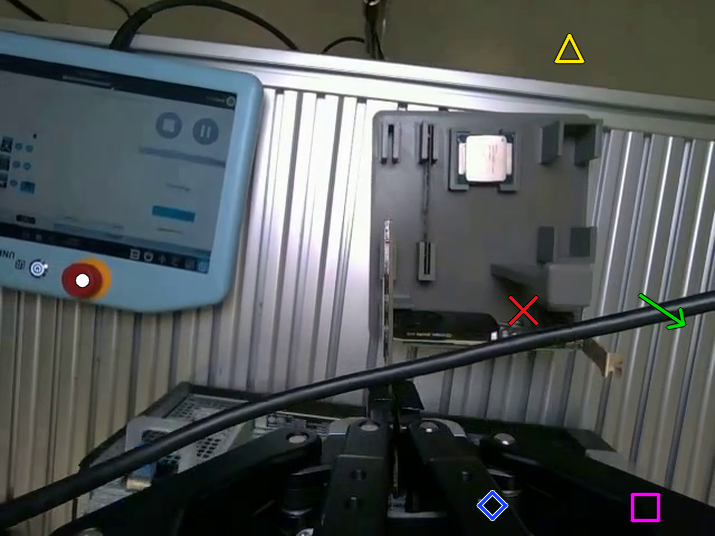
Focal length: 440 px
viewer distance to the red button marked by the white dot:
38 cm
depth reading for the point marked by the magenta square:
8 cm
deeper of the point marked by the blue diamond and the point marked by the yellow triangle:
the point marked by the yellow triangle
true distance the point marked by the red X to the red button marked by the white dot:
40 cm
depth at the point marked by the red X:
43 cm
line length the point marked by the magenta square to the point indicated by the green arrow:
45 cm
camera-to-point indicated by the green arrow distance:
44 cm
